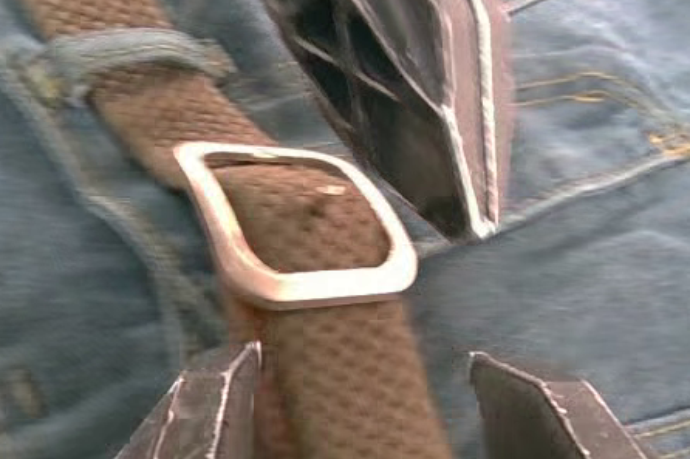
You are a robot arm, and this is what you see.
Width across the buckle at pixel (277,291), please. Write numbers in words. four centimetres
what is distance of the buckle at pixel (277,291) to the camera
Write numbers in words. eleven centimetres
